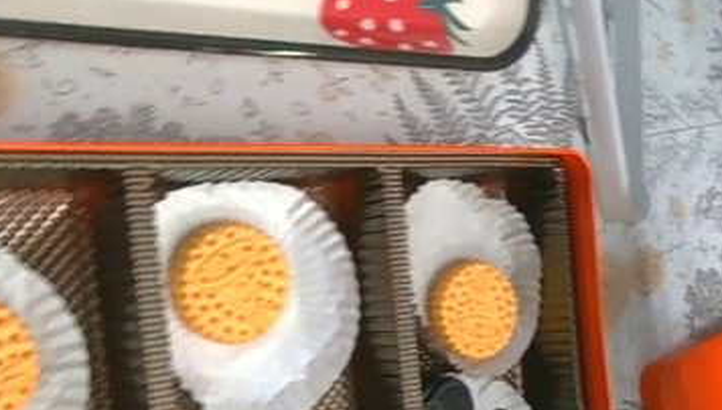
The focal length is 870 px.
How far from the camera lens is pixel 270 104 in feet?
1.280

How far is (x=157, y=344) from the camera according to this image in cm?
30.5

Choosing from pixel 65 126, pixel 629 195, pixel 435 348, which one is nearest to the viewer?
pixel 65 126

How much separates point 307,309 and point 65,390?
10.1cm

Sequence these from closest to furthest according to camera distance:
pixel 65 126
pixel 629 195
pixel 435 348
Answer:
1. pixel 65 126
2. pixel 435 348
3. pixel 629 195

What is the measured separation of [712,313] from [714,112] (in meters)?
0.135

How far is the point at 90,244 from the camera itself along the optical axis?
33.2cm

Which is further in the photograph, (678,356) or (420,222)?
(678,356)

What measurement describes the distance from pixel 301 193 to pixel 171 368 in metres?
0.098

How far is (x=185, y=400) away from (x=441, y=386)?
11.4cm

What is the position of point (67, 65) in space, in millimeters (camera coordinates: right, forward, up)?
(-106, 347, 50)

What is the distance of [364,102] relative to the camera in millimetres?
416

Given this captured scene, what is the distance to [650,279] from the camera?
51.6cm

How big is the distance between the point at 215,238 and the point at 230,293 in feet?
0.072

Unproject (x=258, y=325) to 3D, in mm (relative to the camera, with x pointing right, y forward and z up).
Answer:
(-40, 356, -49)

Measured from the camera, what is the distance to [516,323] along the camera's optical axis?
0.429m

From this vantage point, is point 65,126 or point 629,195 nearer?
point 65,126

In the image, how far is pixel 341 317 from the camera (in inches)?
14.81

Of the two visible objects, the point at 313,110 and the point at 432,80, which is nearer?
the point at 313,110

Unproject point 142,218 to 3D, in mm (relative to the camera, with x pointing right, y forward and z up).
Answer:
(-72, 307, -5)

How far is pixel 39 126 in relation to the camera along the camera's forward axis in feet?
1.110

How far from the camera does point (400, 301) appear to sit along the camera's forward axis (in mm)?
359

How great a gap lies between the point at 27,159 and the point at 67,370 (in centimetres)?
7.7
